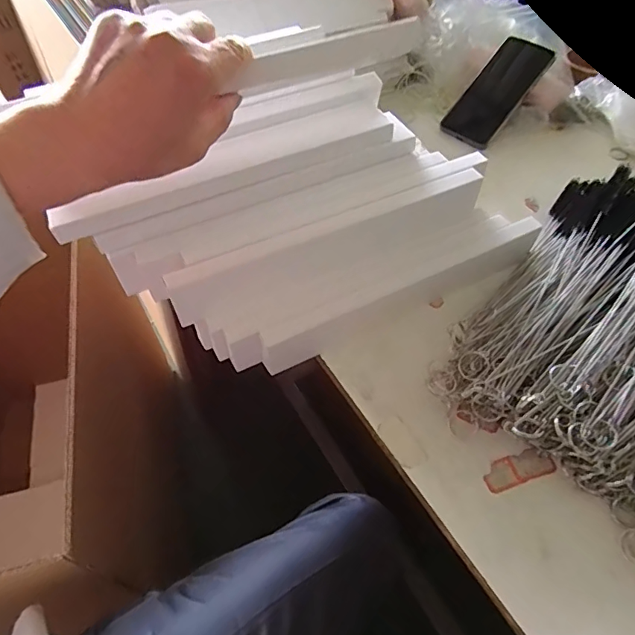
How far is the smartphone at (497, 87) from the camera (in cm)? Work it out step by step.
Opposite edges: (535, 43), (458, 140)
True span across the view ≈ 16.9 cm
Span in the image = √((535 − 458)² + (140 − 43)²) = 124 px
Focal length ≈ 480 px
Depth = focal length × true span / span in the image = 480 × 16.9 / 124 = 65.4 cm
